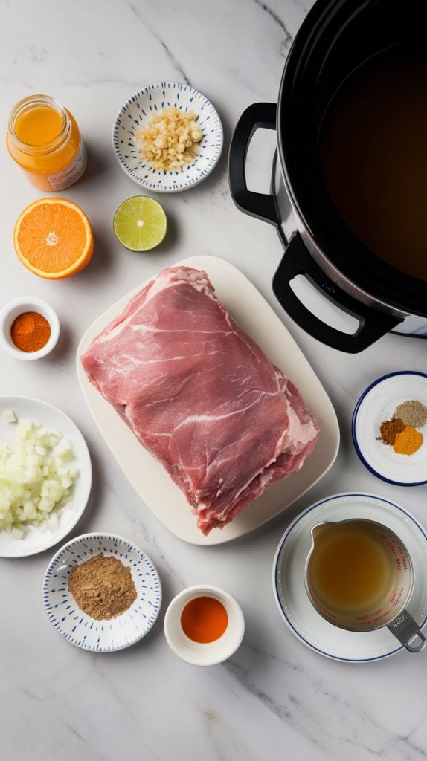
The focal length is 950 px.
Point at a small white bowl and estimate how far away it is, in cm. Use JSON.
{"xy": [141, 119], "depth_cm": 93.8}
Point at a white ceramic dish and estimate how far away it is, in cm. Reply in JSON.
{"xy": [277, 354], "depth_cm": 93.3}
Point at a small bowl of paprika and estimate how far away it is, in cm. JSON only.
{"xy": [204, 626], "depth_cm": 91.5}
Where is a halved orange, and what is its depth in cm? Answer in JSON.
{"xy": [53, 238], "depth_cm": 91.4}
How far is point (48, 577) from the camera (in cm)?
92.2
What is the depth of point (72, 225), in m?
0.912
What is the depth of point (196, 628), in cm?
91.4
